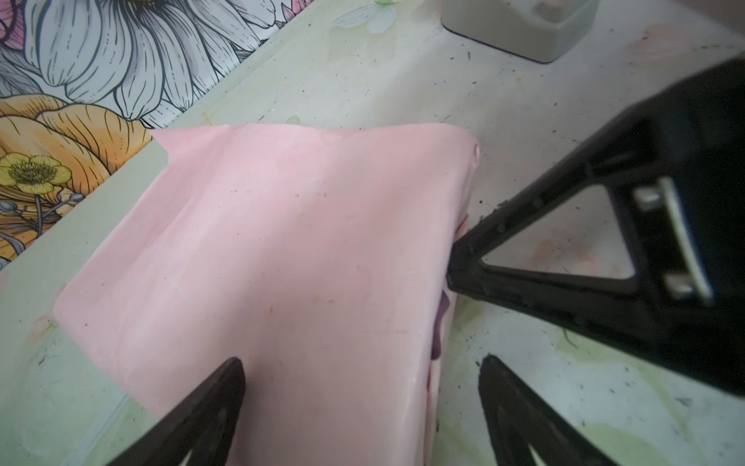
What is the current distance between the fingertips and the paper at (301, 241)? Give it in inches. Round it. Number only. 2
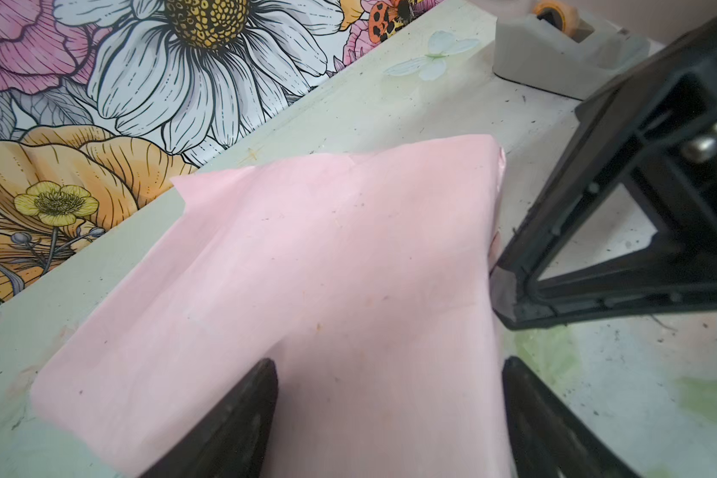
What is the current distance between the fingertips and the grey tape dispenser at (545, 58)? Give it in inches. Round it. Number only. 10
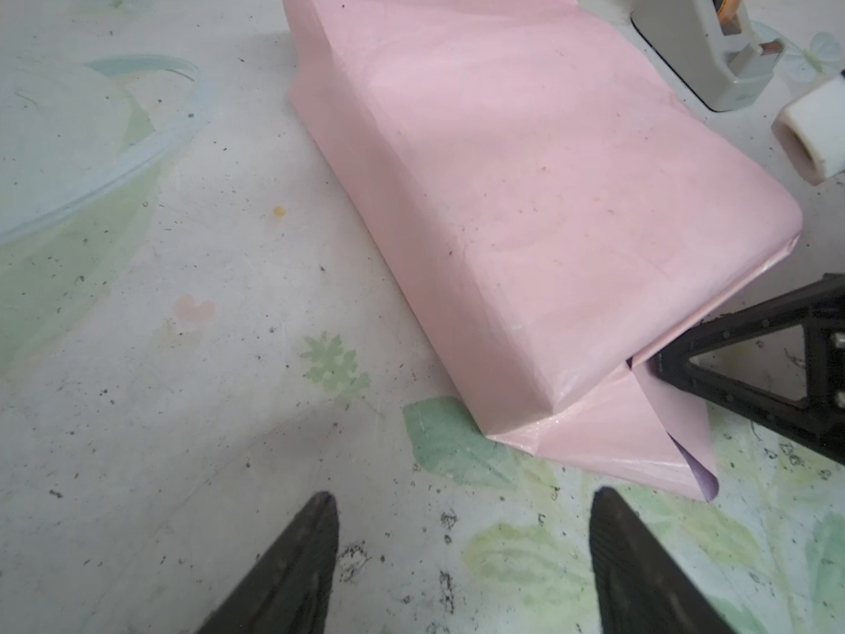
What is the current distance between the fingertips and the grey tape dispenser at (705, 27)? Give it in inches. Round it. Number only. 14
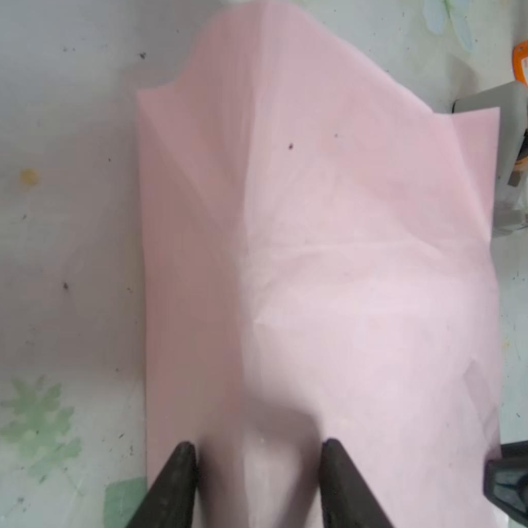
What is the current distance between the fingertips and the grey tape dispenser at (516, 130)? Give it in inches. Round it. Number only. 12
